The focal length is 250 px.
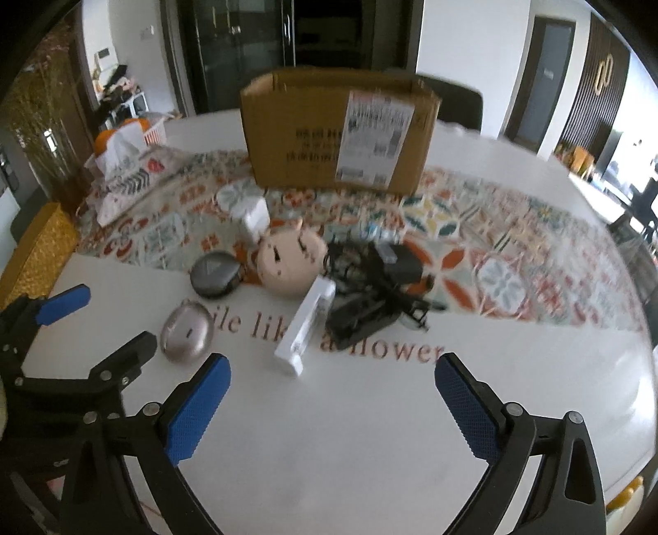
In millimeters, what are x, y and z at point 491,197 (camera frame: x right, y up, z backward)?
(279, 151, -363)

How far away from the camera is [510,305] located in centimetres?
24.7

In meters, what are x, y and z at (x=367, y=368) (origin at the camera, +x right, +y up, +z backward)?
(0.030, -0.075, -0.214)

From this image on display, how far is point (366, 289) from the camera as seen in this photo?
0.705ft

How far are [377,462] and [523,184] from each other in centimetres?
57.6

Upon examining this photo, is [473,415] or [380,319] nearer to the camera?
[473,415]

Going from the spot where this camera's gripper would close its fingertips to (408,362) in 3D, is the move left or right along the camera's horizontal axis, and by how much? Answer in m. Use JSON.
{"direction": "right", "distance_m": 0.068}

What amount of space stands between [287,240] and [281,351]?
116 mm

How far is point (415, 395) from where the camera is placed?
19.9 centimetres

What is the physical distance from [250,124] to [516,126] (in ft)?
12.939

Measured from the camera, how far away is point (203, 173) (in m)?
0.390

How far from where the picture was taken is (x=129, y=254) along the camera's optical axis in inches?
11.27

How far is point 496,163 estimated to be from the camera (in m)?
0.444

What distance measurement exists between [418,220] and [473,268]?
9.6 cm

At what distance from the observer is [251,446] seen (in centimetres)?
17.4

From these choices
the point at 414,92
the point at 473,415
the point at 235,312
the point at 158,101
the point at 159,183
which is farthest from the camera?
the point at 158,101

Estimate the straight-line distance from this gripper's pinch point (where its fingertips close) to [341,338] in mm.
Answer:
79

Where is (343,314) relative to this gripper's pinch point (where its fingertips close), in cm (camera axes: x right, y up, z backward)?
(0.7, 1.3, -6.1)

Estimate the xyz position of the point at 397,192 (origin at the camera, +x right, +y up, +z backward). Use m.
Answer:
(0.093, 0.129, -0.339)

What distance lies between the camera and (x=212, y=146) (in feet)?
1.491

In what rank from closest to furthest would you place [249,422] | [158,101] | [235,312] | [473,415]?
[473,415], [249,422], [235,312], [158,101]

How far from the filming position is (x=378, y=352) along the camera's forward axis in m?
0.222

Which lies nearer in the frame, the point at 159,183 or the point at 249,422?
the point at 249,422

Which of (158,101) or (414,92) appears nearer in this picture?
(414,92)

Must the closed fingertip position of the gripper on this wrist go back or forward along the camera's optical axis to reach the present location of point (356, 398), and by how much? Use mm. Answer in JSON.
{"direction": "forward", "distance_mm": 70}

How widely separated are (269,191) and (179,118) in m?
1.749

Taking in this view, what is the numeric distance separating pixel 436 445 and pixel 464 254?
223mm
